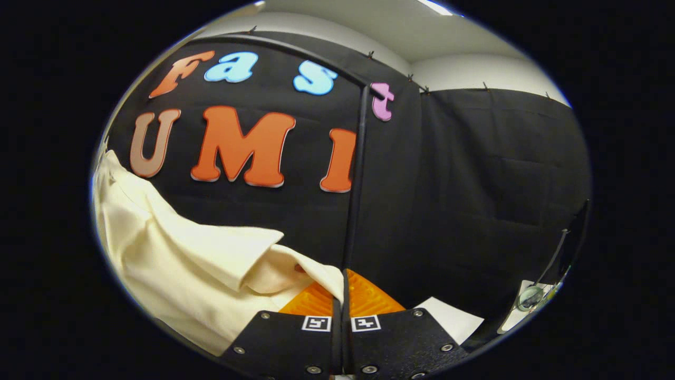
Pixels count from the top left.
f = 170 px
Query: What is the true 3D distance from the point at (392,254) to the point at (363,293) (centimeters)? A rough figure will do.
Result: 100 centimeters
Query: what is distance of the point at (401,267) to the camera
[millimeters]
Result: 1043 millimeters
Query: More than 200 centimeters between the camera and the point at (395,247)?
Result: no
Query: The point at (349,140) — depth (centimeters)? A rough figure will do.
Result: 70 centimeters
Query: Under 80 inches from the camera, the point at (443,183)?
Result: yes
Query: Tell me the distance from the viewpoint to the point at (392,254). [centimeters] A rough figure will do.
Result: 97 centimeters
